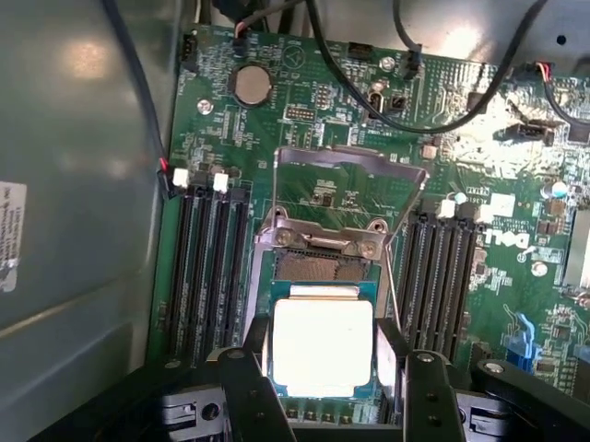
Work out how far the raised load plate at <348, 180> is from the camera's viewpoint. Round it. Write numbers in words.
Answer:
twenty centimetres
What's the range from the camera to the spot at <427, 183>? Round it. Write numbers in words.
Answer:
twenty centimetres
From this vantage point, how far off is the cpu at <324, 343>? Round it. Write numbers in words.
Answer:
fourteen centimetres
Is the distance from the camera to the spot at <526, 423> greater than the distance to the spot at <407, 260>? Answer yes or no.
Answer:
no
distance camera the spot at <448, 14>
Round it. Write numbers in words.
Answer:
twenty-one centimetres
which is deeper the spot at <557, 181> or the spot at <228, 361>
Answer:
the spot at <557, 181>
